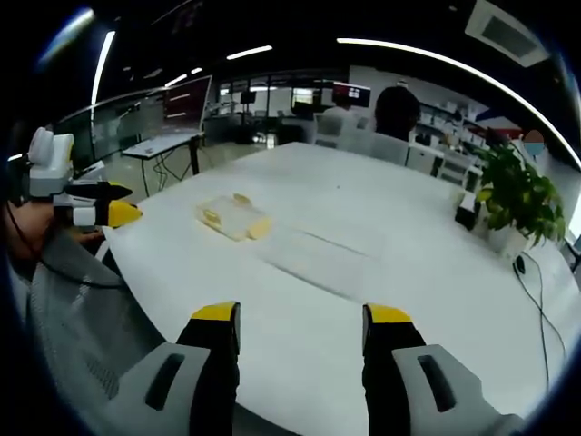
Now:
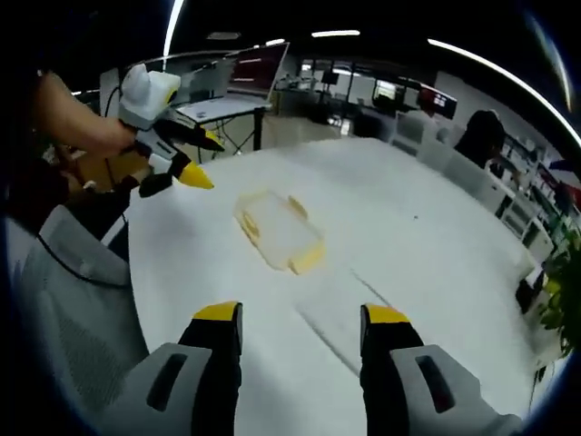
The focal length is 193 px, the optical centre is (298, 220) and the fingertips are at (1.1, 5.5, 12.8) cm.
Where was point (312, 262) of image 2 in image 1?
[264, 230]
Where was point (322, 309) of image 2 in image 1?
[281, 255]
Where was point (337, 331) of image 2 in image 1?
[297, 265]
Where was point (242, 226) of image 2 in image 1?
[204, 222]
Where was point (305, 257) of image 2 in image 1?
[258, 228]
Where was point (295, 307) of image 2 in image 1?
[259, 258]
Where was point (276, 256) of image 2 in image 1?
[236, 233]
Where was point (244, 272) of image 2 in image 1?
[215, 248]
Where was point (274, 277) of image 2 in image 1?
[237, 245]
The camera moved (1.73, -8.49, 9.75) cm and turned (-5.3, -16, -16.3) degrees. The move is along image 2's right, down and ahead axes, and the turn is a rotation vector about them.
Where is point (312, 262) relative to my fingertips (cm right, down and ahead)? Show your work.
Match in image 1: (264, 230)
Lens distortion: small
Without the rotation = (264, 230) rotated by (5.3, 16, 16.3) degrees = (319, 210)
Disparity in y = 210 - 262 = -52 px
Pixels from centre = 210 - 220 = -10 px
Depth = (focal length * move down - pixels from centre * move ahead) / disparity = (193 * (-8.49) - (-10) * 9.75) / (-52) = (-1638.57 - (-97.5)) / (-52) = -1541.07 / (-52) = 29.6 cm
Right of the camera = (x - centre x) * depth / focal length = (312 - 298) * 29.6 / 193 = 2.1 cm
Down from the camera = (y - centre y) * depth / focal length = (262 - 220) * 29.6 / 193 = 6.4 cm
Offset = (right, down, depth) - fingertips = (2.1, 6.4, 29.6) - (1.1, 5.5, 12.8) = (1.0, 0.9, 16.8) cm
Between the fingers? no
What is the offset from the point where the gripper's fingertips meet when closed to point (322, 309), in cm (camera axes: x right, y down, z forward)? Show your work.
Match in image 1: (281, 255)
Lens distortion: too large to triangulate
Depth by eye ≈ 23.3 cm
Right of the camera ≈ 3.2 cm
Down from the camera ≈ 11.6 cm
Offset = (right, down, depth) - fingertips = (3.2, 11.6, 23.3) - (1.1, 5.5, 12.8) = (2.1, 6.1, 10.5) cm
Between the fingers? no
